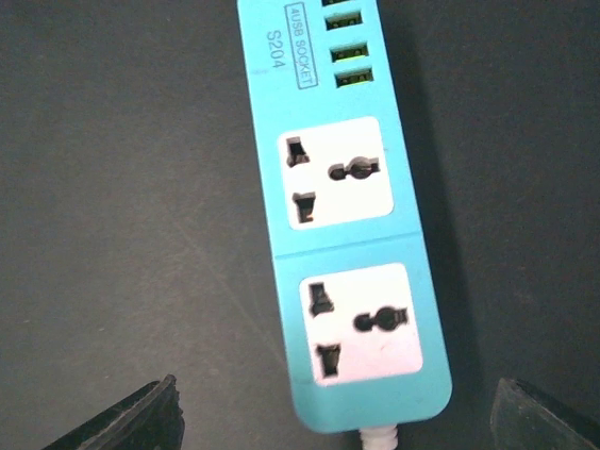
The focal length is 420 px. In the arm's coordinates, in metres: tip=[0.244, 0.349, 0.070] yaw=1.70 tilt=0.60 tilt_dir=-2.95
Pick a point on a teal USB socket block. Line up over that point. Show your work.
Teal USB socket block: pixel (359, 311)
Going straight down, the gripper lands at: (342, 380)
Gap right in the picture ≈ 0.006 m
Gap up in the picture ≈ 0.021 m
Picture right, in the arm's axes = (cos(yaw), sin(yaw)) = (cos(1.70), sin(1.70)) = (-0.129, 0.992)
Picture up, in the arm's axes = (-sin(yaw), cos(yaw)) = (-0.992, -0.129)
Move = gap right × picture right + gap up × picture up = 0.006 × (-0.129, 0.992) + 0.021 × (-0.992, -0.129) = (-0.022, 0.003) m
Target = tip + move = (0.244, 0.349) + (-0.022, 0.003) = (0.222, 0.352) m
Distance to move = √((-0.022)² + 0.003²) = 0.022 m
Lined up before the move (within 0.02 m)? 0.022 ≥ 0.02, so no
